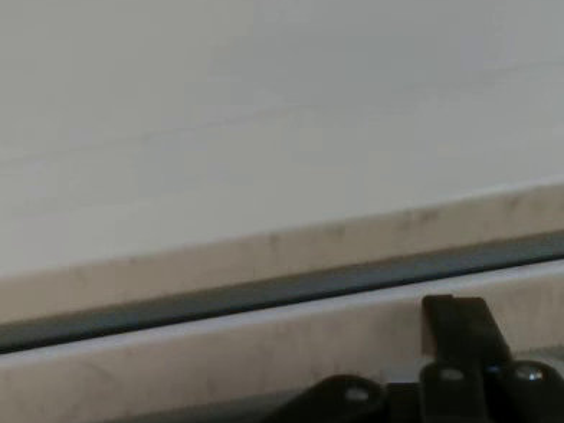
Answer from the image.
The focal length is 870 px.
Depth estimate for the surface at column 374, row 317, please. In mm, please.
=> roughly 222mm
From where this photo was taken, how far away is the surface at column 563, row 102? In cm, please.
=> roughly 24.4cm
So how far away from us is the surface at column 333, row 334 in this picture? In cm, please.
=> roughly 22.4cm
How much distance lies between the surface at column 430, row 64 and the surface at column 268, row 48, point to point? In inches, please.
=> roughly 2.3in
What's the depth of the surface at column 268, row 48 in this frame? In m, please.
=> roughly 0.297m
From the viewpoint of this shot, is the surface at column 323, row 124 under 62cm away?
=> yes
